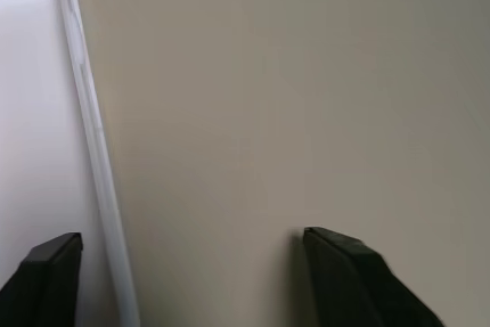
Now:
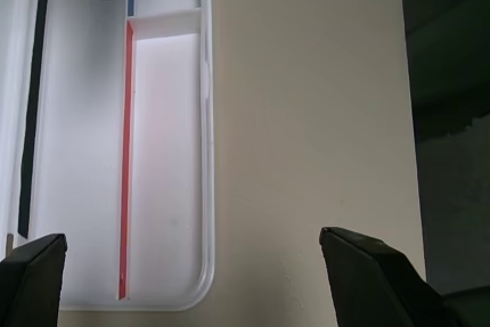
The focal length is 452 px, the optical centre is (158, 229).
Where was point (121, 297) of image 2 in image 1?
out of view
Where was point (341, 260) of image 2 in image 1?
on the gripper
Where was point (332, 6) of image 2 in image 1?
[477, 40]
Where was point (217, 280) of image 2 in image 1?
out of view
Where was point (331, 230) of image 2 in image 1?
on the gripper
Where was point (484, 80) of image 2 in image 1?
out of view
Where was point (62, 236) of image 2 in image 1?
on the gripper
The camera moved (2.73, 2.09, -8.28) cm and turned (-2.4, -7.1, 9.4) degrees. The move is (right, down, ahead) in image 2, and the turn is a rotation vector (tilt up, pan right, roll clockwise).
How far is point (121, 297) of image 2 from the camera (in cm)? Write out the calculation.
In image 1: out of view, so can't triangulate
Estimated depth ≈ 19.1 cm
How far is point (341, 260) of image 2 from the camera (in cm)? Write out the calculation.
In image 1: it moves with the camera, so can't triangulate
Estimated depth ≈ 10.8 cm
